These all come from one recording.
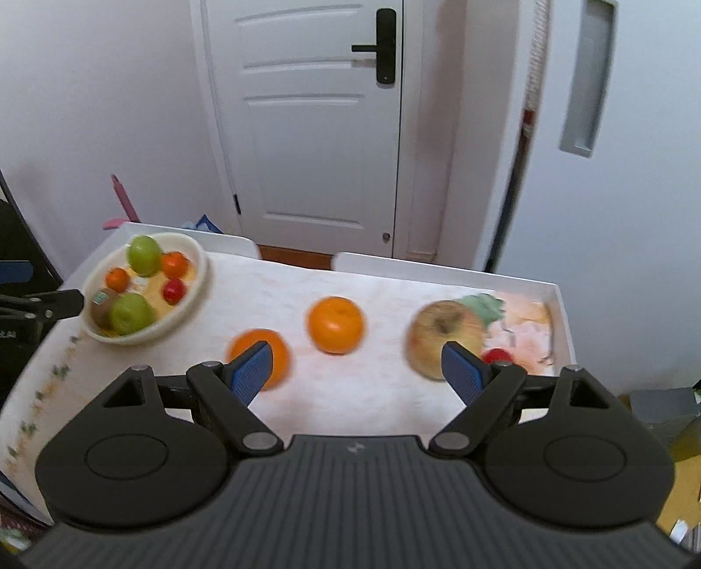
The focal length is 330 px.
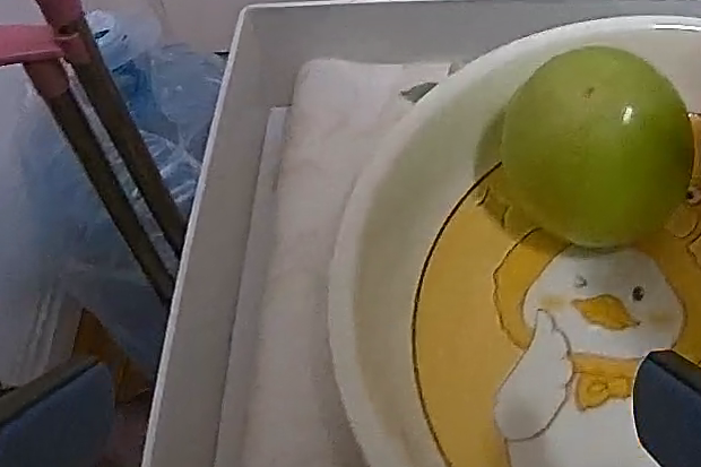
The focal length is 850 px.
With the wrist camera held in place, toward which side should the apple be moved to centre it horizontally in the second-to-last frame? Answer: Right.
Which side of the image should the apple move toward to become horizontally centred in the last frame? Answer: Left.
